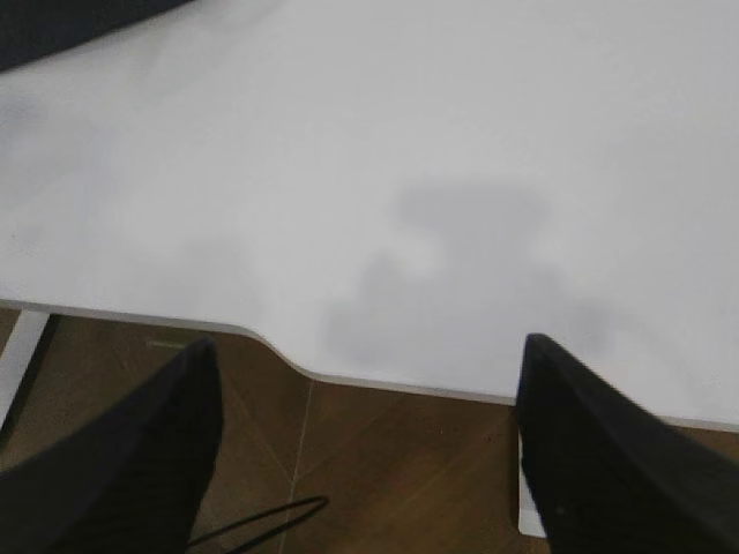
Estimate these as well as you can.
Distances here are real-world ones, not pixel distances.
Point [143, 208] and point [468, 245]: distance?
Around 23.2 cm, point to point.
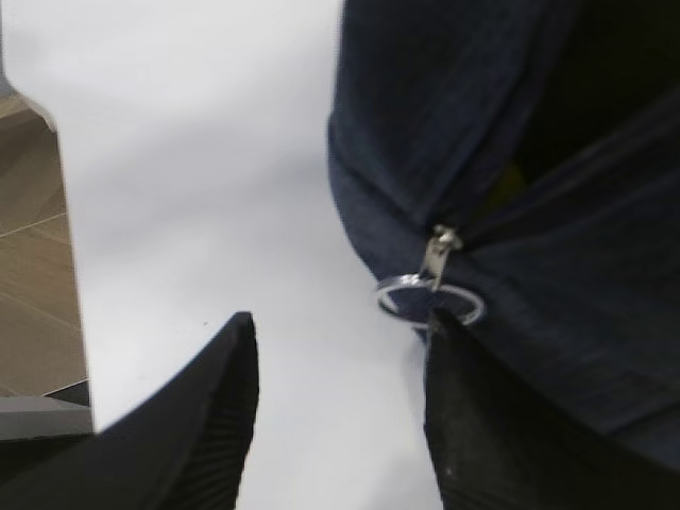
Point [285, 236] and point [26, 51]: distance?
Around 21.5 cm, point to point.
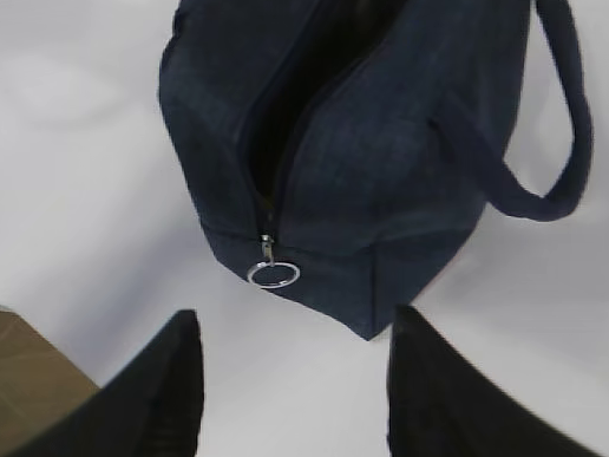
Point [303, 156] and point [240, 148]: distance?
Around 2.9 cm, point to point.
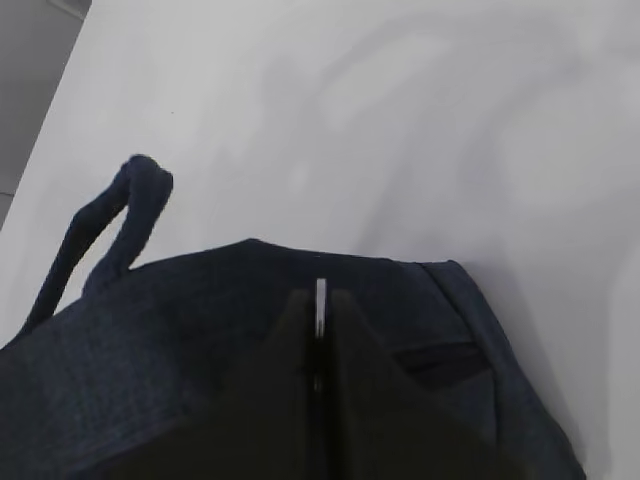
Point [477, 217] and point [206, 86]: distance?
Around 31.3 cm, point to point.
